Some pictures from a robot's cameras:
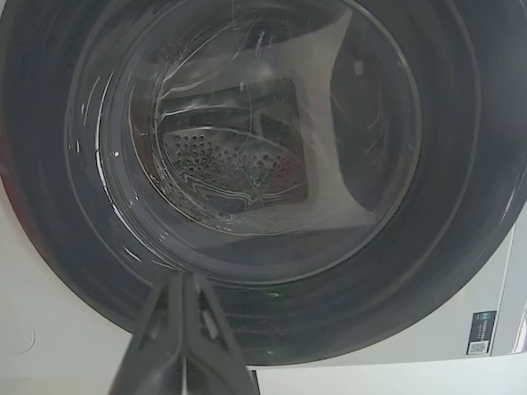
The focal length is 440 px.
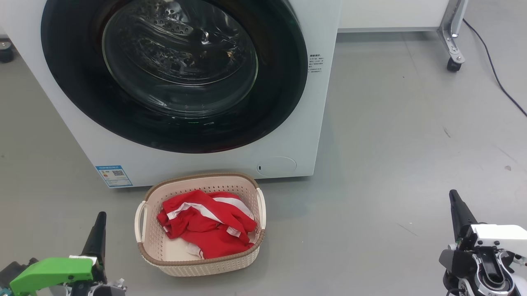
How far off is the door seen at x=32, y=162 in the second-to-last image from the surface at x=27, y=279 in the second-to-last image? 0.156 metres
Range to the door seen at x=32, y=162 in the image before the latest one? 0.345 metres
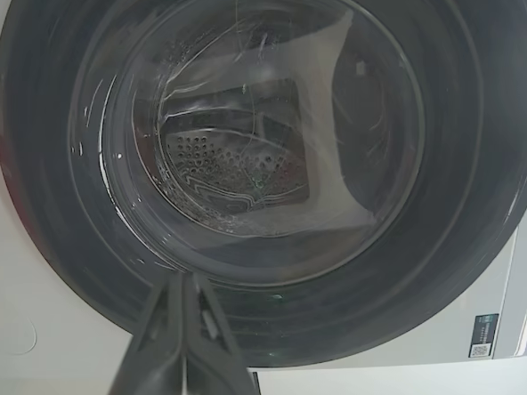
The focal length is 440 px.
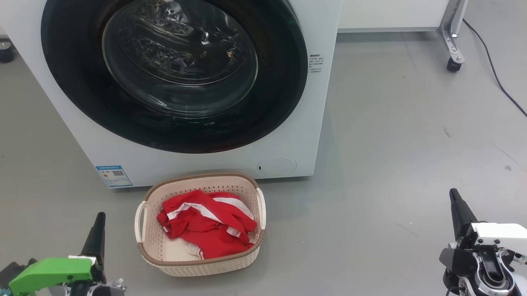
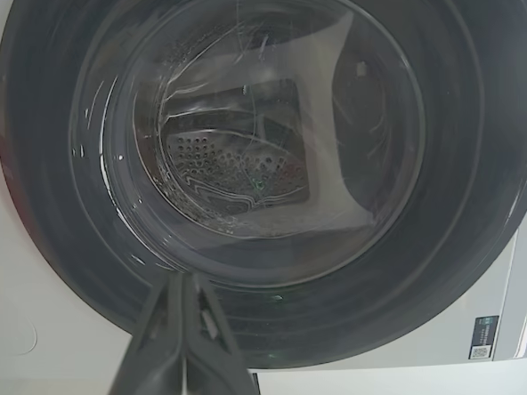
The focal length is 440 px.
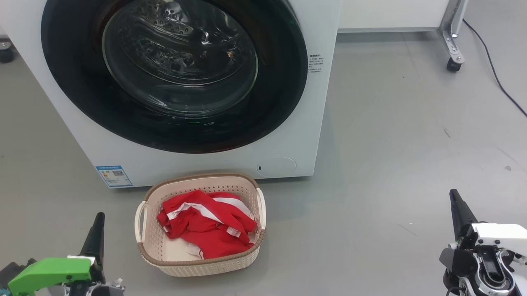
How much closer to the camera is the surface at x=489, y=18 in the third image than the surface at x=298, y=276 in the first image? 0.127 metres
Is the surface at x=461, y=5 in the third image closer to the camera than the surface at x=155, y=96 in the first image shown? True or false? true
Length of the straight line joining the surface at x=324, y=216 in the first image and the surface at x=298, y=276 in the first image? 0.066 metres
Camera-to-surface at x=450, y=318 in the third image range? 0.467 metres
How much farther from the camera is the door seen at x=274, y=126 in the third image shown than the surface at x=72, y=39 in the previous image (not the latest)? 0.106 metres
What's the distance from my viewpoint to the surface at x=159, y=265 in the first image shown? 0.449 metres
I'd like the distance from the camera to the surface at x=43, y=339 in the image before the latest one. 0.461 metres
